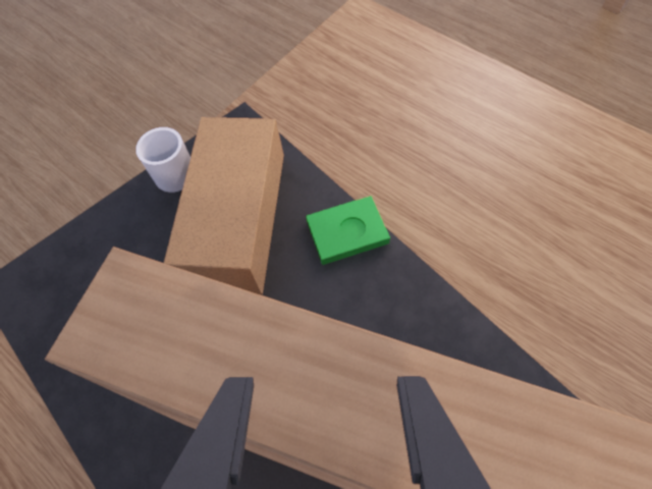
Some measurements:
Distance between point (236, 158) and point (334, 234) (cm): 10.4
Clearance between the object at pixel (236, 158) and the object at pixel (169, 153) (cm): 1.5
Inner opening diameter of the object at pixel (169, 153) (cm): 3.6
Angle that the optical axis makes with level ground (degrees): 62
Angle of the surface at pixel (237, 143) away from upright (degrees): 90
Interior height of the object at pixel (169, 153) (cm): 3.8
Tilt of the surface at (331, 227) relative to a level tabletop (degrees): 0
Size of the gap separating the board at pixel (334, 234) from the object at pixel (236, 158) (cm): 3.0
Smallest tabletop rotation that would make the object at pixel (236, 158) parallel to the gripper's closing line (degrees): 85
